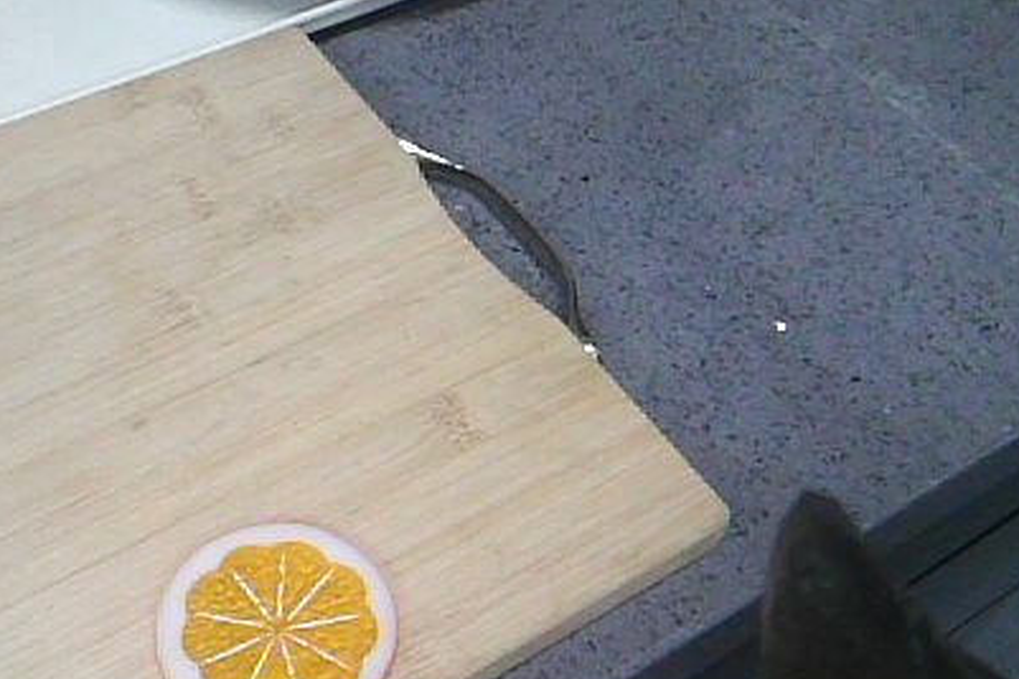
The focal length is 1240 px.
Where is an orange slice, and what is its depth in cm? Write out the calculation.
Position in the image: (280, 614)
Endpoints: (158, 633), (395, 633)
Size in the image = 395 − 158 = 237 px
Physical size ≈ 5.8 cm
Distance = focal length × physical size ÷ size in the image = 1240 × 5.8 ÷ 237 = 30.3 cm
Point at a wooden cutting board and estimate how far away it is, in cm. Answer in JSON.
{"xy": [156, 316], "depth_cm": 36.7}
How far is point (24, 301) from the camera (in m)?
0.37
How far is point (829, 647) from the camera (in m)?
0.10
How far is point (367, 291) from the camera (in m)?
0.38
